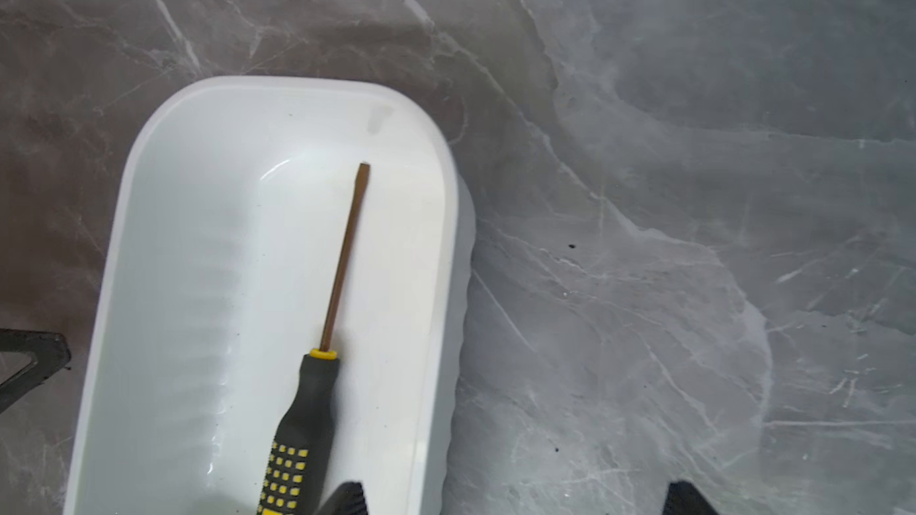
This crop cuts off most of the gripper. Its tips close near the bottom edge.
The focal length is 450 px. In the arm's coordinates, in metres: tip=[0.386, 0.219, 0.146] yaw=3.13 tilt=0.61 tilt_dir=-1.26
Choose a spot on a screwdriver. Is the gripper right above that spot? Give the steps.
Screwdriver: pixel (293, 485)
Where the gripper would land: (575, 388)
Error right in the picture ≈ -0.135 m
Error up in the picture ≈ -0.043 m
Picture right, in the arm's axes = (cos(yaw), sin(yaw)) = (cos(3.13), sin(3.13)) = (-1.000, 0.012)
Picture up, in the arm's axes = (-sin(yaw), cos(yaw)) = (-0.012, -1.000)
Move = error right * picture right + error up * picture up = -0.135 * (-1.000, 0.012) + (-0.043) * (-0.012, -1.000) = (0.136, 0.041) m
Goal = tip + move = (0.386, 0.219) + (0.136, 0.041) = (0.522, 0.260) m
Length of the move = sqrt(0.136^2 + 0.041^2) = 0.142 m
Lined up (within 0.02 m)? 0.142 >= 0.02, so no
